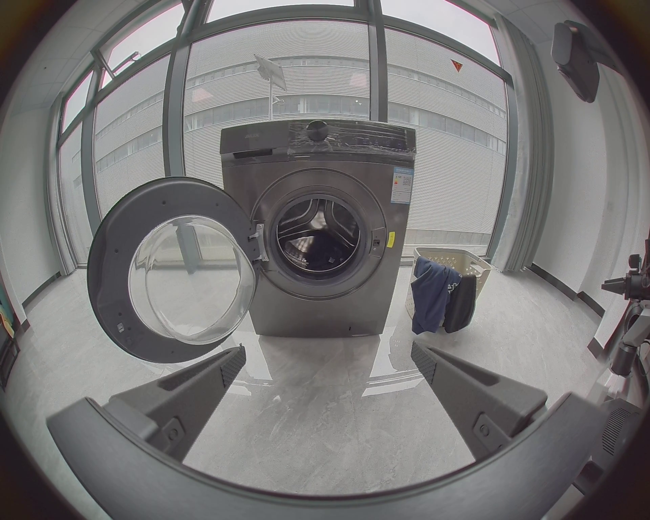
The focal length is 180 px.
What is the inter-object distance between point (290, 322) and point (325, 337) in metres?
0.178

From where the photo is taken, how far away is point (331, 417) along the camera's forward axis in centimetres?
44.8

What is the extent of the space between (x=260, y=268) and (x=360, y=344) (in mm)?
535

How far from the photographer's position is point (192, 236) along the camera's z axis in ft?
1.058

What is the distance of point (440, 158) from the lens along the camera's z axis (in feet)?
3.693

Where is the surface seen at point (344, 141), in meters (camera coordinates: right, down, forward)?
(0.052, -0.320, 0.420)

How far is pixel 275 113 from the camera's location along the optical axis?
3.084 feet

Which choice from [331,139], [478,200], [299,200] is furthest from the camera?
[478,200]

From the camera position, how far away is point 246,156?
432mm

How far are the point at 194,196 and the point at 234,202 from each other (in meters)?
0.112

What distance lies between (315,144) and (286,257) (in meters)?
0.393

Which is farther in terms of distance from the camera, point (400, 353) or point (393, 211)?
point (400, 353)

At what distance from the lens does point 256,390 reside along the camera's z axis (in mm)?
524

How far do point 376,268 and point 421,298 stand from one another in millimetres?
267

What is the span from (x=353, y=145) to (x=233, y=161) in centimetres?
34.6

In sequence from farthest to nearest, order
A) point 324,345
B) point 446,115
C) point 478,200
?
point 478,200 > point 446,115 > point 324,345

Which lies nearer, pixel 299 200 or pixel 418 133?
pixel 299 200

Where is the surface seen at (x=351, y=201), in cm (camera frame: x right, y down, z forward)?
(8.0, -17.6, 50.9)

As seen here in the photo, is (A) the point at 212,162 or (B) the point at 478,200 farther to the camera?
(B) the point at 478,200

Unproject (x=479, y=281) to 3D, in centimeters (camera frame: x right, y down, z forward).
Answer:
(72.9, 10.1, 66.0)

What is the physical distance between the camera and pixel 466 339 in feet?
2.267

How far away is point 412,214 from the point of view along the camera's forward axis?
132.3cm

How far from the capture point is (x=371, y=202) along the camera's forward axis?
50.7cm
